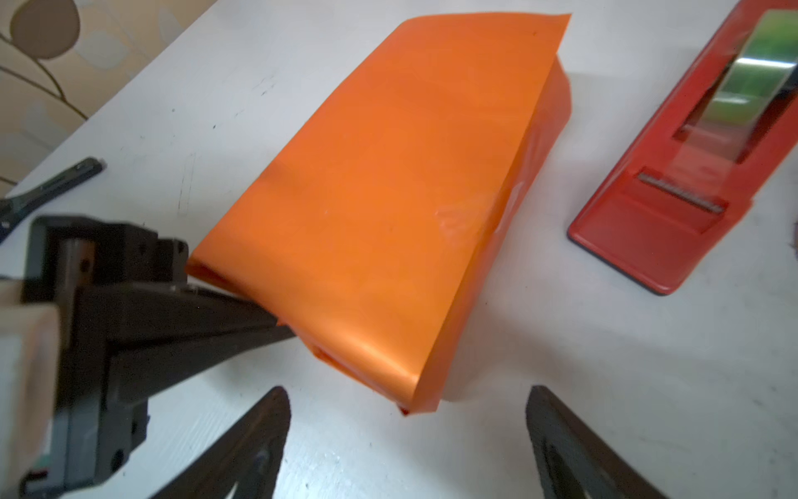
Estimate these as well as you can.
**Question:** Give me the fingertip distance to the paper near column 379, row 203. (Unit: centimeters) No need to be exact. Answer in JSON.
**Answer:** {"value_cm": 8}

